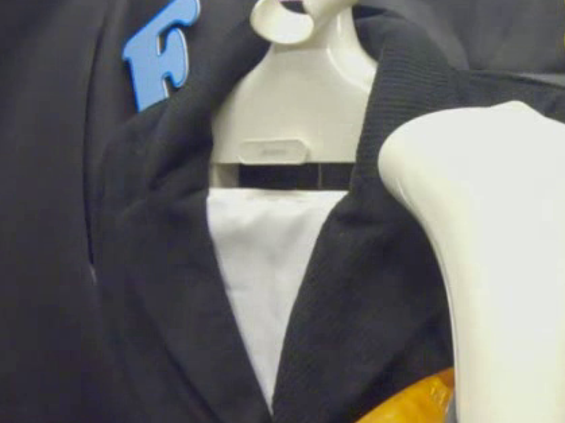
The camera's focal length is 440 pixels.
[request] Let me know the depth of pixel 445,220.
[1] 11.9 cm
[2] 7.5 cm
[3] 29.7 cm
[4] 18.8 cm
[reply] [1] 11.9 cm
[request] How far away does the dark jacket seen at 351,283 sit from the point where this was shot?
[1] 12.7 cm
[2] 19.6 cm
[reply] [2] 19.6 cm
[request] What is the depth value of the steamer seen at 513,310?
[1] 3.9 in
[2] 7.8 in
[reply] [1] 3.9 in
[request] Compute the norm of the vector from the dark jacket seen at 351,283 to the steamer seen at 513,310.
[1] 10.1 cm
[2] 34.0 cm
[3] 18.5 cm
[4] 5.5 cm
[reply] [1] 10.1 cm
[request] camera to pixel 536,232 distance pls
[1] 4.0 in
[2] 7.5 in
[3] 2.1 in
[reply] [1] 4.0 in
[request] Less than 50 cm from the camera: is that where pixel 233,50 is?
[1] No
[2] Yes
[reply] [2] Yes
